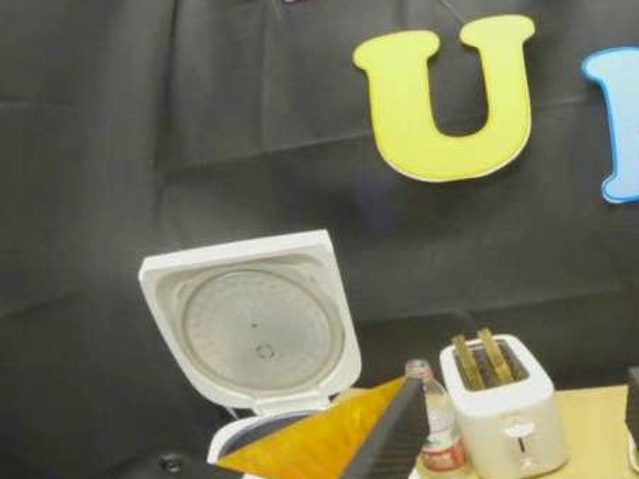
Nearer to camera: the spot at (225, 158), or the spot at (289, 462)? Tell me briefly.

That would be the spot at (289, 462).

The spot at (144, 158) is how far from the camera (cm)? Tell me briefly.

The depth is 101.8 centimetres.

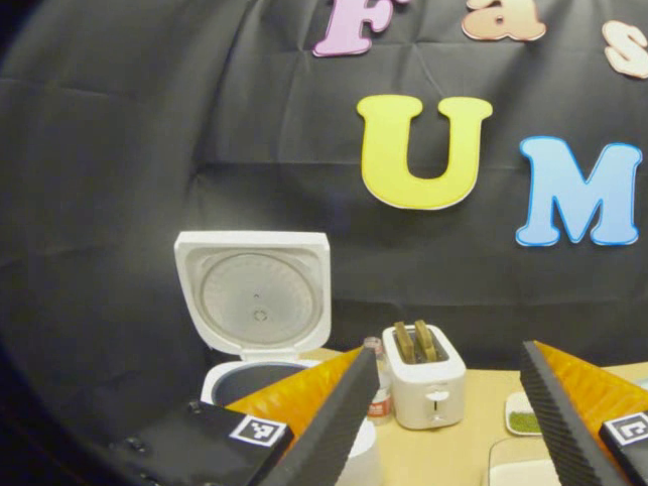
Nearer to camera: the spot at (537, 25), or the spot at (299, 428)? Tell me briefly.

That would be the spot at (299, 428).

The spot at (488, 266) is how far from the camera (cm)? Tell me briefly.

The depth is 74.4 centimetres.

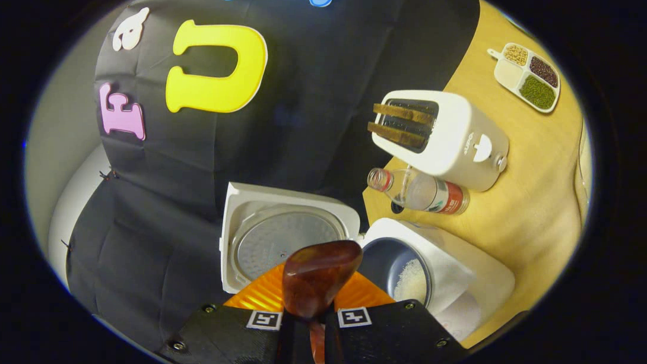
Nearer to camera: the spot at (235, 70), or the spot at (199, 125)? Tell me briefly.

That would be the spot at (235, 70).

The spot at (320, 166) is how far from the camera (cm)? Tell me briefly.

The depth is 59.6 centimetres.

